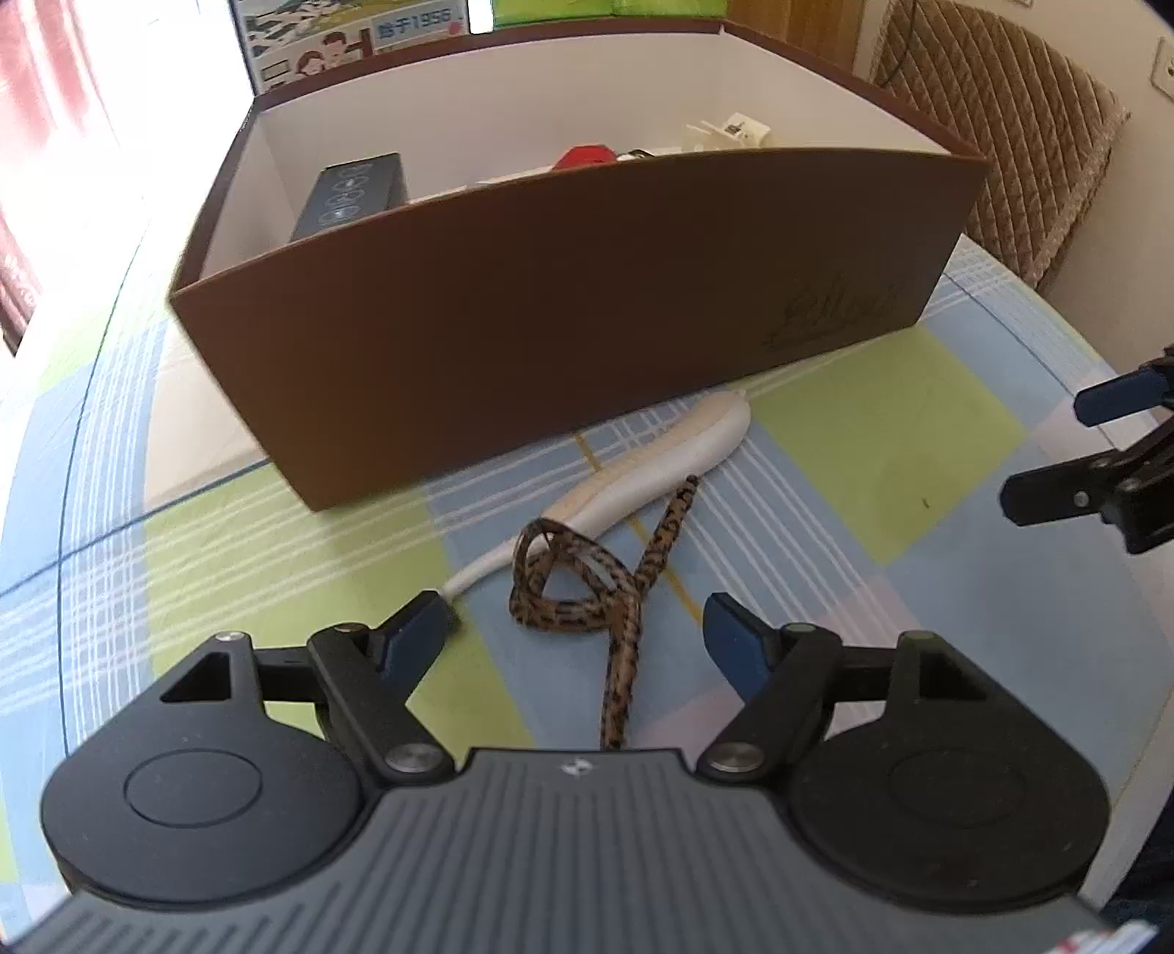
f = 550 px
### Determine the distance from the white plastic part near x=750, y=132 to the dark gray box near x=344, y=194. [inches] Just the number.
10.9

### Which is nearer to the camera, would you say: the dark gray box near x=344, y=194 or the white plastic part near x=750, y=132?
dark gray box

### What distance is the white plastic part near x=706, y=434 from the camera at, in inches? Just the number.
8.4

